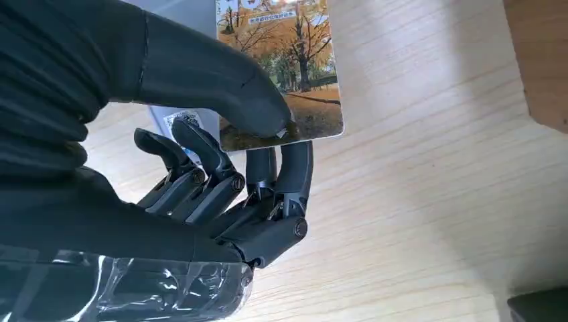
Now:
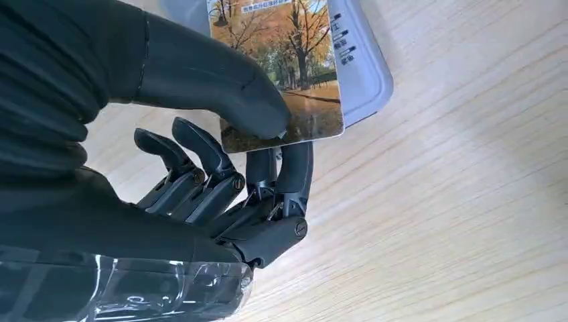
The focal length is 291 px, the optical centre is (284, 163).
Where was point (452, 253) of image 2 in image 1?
[349, 263]
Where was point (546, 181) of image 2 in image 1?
[427, 213]
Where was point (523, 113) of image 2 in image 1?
[411, 154]
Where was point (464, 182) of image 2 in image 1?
[361, 205]
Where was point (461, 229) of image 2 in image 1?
[358, 243]
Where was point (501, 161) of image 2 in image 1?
[392, 191]
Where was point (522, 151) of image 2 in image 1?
[410, 186]
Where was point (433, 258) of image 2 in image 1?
[333, 265]
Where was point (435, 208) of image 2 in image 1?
[336, 223]
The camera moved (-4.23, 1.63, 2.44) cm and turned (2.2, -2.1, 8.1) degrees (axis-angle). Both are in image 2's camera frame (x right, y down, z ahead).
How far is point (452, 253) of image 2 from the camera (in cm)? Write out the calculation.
Match in image 1: (349, 263)
Lens distortion: small
Corrected for the turn = (349, 263) rotated by (-2.2, 2.1, -8.1) degrees = (376, 265)
Parallax in x = 376 - 452 = -76 px
Pixels from centre = 376 - 284 = 92 px
Depth = (focal length * move right - pixels from centre * move ahead) / parallax = (291 * (-4.23) - 92 * 2.44) / (-76) = (-1230.93 - 224.48) / (-76) = -1455.41 / (-76) = 19.2 cm
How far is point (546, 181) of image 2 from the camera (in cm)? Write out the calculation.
Match in image 1: (427, 213)
Lens distortion: small
Corrected for the turn = (427, 213) rotated by (-2.2, 2.1, -8.1) degrees = (448, 204)
Parallax in x = 448 - 546 = -98 px
Pixels from centre = 448 - 284 = 164 px
Depth = (focal length * move right - pixels from centre * move ahead) / parallax = (291 * (-4.23) - 164 * 2.44) / (-98) = (-1230.93 - 400.16) / (-98) = -1631.09 / (-98) = 16.6 cm
